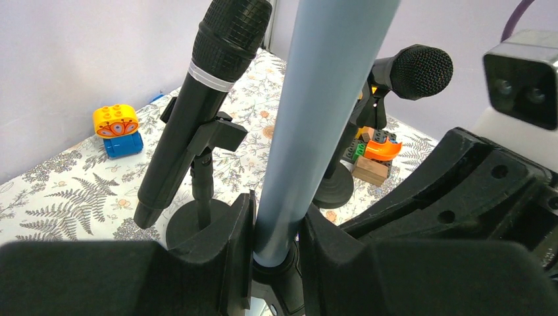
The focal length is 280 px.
The picture puts the spot at [29, 65] at a depth of 14.6 inches.
A string stretched from the spot at [390, 234] to the spot at [407, 69] would measure 6.1 inches.
Looking at the spot at [407, 69] and the spot at [538, 225], the camera sits closer to the spot at [538, 225].
The camera is separated from the spot at [329, 116] by 2.8 inches.
From where the picture was taken, the spot at [129, 230] is about 15.9 inches away.
From where the picture was taken, the spot at [390, 234] is about 6.0 inches away.
